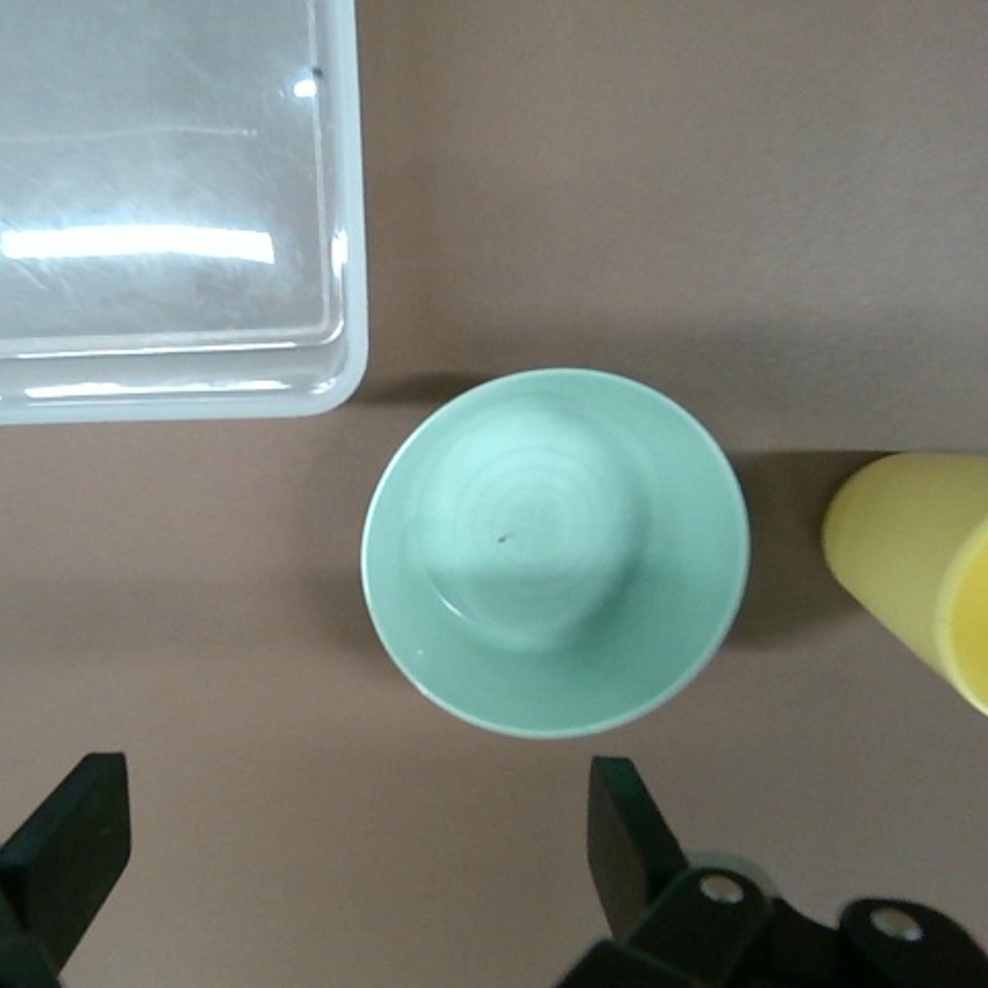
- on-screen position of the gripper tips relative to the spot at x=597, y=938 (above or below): above
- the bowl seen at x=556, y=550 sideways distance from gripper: right by 6cm
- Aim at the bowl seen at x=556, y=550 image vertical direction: up
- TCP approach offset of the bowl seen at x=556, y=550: 13cm
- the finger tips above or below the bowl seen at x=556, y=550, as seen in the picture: below
